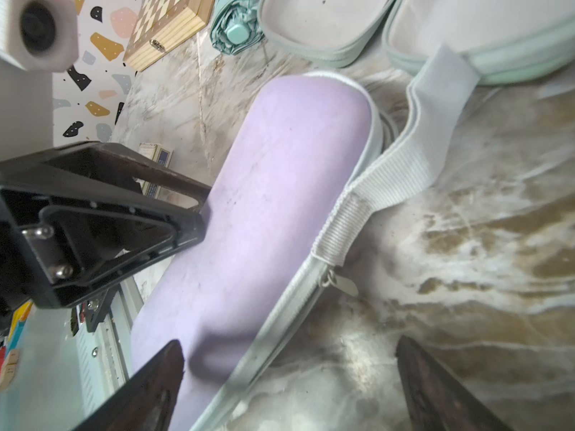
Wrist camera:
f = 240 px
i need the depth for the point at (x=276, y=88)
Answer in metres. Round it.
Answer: 0.12 metres
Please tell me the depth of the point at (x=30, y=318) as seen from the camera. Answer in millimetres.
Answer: 558 millimetres
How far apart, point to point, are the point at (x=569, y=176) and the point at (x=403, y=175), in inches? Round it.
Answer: 2 inches
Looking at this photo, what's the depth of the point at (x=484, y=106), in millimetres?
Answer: 103 millimetres
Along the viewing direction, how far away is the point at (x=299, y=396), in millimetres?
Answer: 125 millimetres
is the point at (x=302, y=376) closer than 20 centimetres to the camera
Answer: Yes
